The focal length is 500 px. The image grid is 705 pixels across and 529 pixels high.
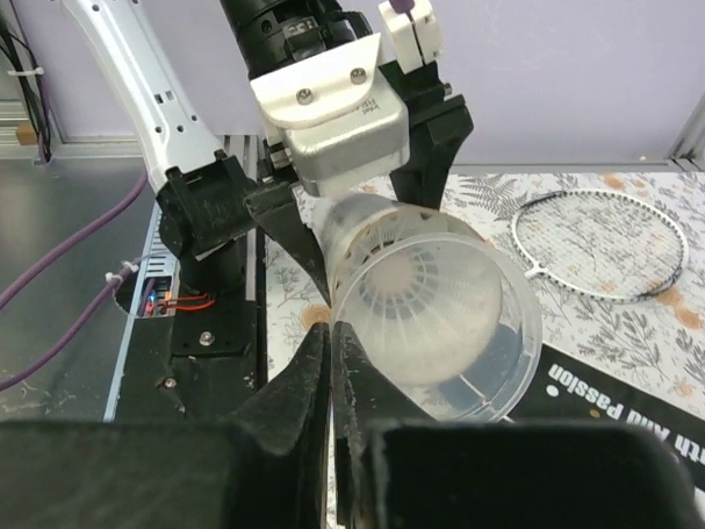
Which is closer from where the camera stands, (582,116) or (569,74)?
(569,74)

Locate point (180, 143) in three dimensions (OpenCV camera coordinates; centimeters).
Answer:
(-14.8, -10.4, 42.8)

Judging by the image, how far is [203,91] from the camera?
715 mm

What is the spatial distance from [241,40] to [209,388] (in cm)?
31.0

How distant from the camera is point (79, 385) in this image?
441mm

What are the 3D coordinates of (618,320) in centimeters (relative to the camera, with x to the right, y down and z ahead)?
(29.0, 6.1, 55.5)

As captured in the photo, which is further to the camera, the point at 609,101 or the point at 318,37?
the point at 609,101

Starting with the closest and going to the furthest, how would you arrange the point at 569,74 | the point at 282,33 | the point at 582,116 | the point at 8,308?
the point at 282,33 < the point at 8,308 < the point at 569,74 < the point at 582,116

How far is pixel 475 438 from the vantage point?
33mm

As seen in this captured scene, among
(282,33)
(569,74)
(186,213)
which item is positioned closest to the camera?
(282,33)

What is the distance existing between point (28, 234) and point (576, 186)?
2.392 feet

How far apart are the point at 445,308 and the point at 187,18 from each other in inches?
24.81

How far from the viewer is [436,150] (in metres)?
0.241

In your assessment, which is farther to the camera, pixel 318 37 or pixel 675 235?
pixel 675 235

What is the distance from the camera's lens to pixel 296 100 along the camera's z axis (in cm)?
17.1

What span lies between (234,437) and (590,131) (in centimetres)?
93.0

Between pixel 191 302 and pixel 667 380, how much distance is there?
48.3cm

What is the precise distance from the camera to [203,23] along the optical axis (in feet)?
2.137

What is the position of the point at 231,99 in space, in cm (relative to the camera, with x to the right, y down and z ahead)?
(-17.7, -24.1, 73.0)

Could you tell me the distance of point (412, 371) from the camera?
0.551 feet

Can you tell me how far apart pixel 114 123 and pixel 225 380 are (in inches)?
18.39

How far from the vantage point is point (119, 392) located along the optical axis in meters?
0.437

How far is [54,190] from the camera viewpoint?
0.639 metres
